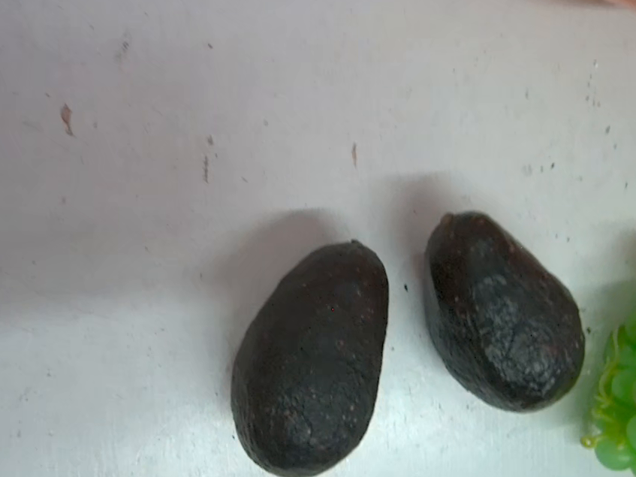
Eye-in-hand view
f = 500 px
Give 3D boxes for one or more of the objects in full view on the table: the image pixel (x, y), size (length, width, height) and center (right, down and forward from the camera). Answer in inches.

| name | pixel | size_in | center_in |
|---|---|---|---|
| dark avocado | [507, 329] | [3.1, 2.1, 2.1] | [2.7, 1.3, 8.9] |

